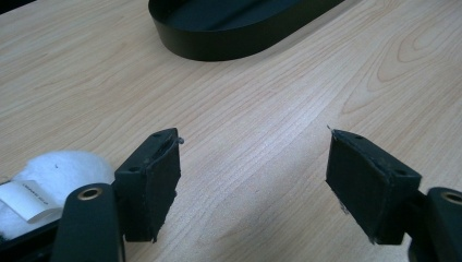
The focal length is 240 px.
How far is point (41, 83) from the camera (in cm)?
23.5
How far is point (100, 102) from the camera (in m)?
0.21
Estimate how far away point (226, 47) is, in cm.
20.7
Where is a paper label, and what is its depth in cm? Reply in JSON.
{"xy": [24, 199], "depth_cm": 8.8}
